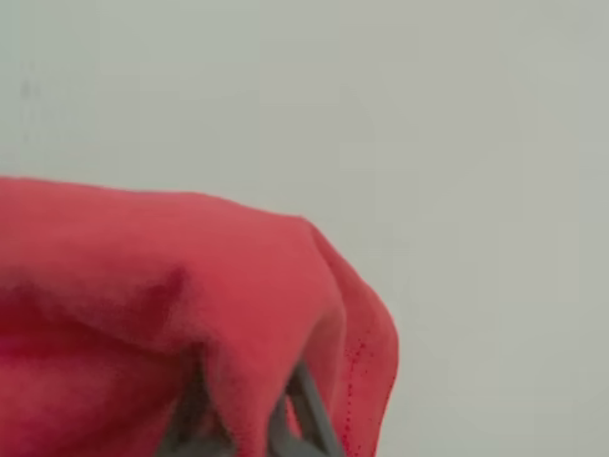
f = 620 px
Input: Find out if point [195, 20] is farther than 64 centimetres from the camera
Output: No.
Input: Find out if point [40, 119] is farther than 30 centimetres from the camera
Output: Yes.
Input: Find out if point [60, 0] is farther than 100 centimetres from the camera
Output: No.
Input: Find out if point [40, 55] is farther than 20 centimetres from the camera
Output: Yes.
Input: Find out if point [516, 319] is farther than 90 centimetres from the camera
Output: No.
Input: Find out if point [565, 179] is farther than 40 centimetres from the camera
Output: Yes.
